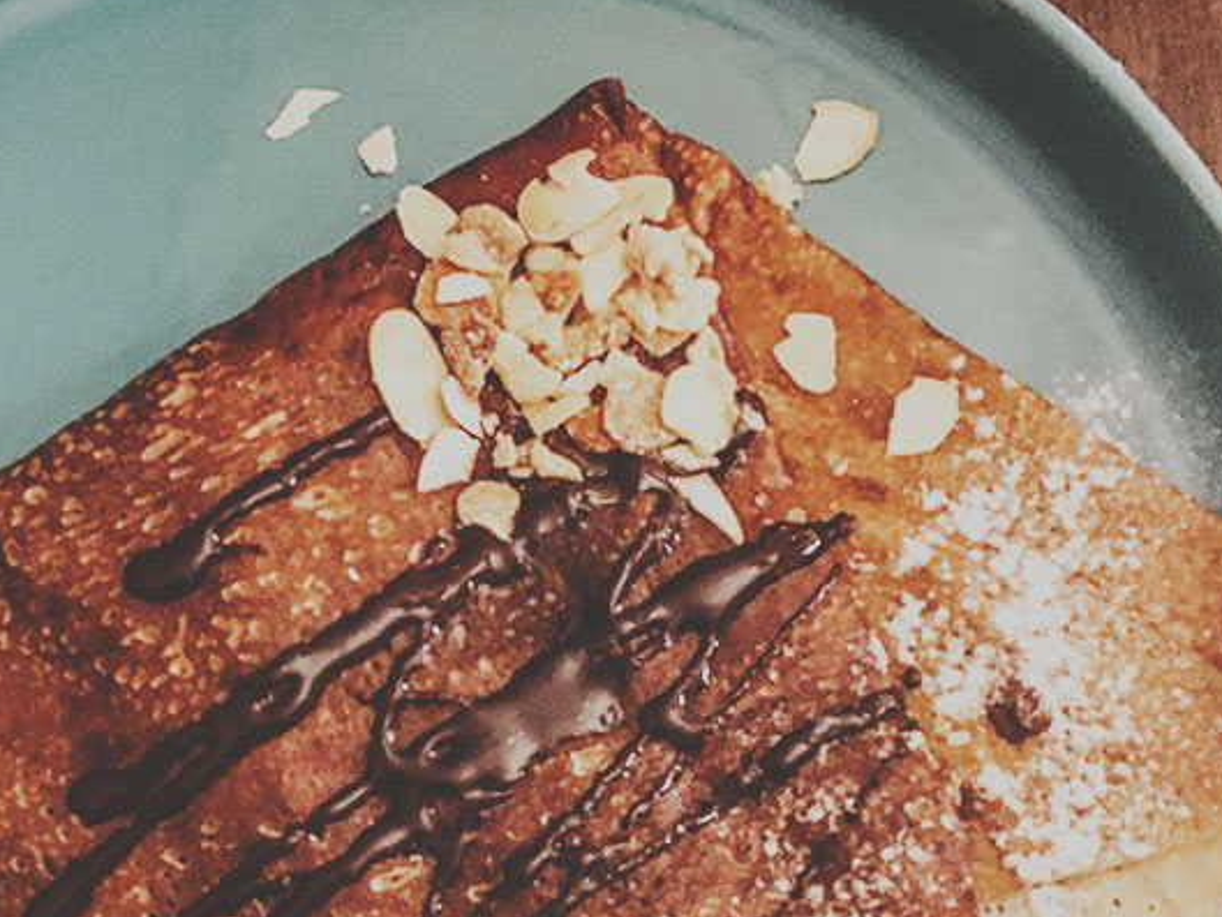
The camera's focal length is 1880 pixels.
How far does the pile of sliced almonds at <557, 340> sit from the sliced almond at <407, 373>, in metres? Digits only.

0.022

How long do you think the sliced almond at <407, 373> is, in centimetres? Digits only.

2.0

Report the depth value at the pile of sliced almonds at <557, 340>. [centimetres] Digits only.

27.1

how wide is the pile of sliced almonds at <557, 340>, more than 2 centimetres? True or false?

true

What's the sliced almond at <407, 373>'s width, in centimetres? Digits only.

1.0

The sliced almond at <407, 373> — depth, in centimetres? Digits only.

27.1

